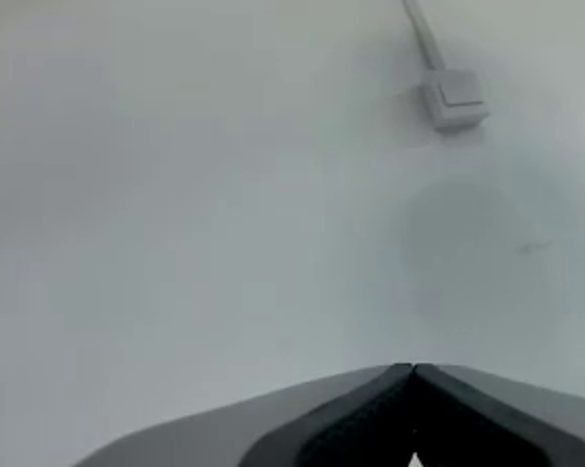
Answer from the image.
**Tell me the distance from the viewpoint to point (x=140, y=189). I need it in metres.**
Roughly 0.448 metres.

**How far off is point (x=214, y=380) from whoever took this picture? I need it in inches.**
Maybe 16.1 inches.

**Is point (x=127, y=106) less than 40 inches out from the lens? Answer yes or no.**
Yes.

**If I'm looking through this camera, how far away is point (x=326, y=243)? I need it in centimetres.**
About 41.4 centimetres from the camera.

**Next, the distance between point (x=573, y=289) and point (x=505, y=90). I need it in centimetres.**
Best guess: 37.1 centimetres.

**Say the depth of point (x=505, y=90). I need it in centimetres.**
I'd say 41.5 centimetres.

